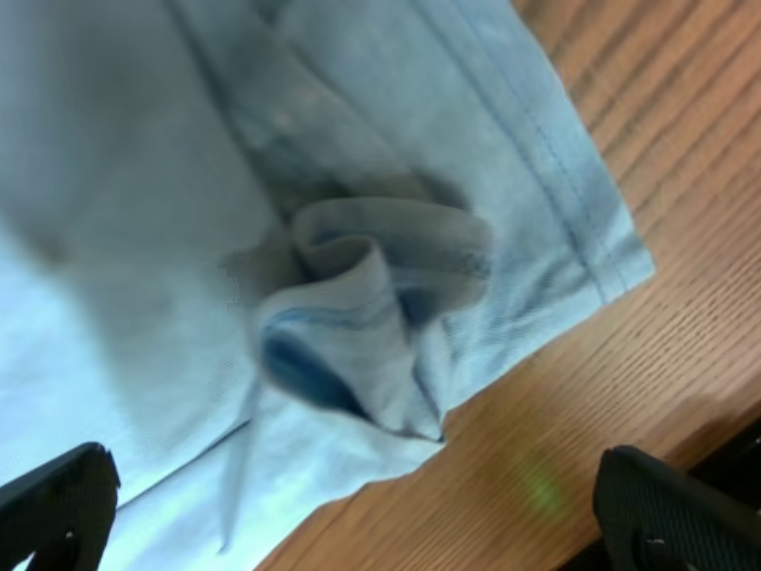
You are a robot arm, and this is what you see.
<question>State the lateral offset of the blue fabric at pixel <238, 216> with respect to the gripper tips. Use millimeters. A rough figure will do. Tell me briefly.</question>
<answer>Best guess: 30 mm to the left.</answer>
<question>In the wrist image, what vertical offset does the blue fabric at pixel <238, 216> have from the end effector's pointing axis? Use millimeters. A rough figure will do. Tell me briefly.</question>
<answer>32 mm up.</answer>
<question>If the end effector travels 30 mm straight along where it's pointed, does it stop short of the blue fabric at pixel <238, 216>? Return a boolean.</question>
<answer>true</answer>
